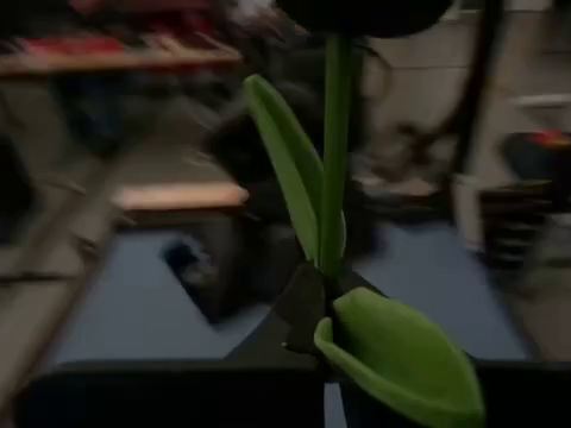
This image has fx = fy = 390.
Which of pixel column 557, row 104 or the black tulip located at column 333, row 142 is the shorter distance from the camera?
The black tulip located at column 333, row 142
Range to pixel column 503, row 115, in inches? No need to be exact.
125 inches
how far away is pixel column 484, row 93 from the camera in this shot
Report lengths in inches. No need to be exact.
26 inches
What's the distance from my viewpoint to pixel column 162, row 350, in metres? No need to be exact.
0.59 metres
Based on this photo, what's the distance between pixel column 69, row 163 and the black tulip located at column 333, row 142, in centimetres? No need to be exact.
351 centimetres
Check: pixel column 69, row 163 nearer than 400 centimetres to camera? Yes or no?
Yes
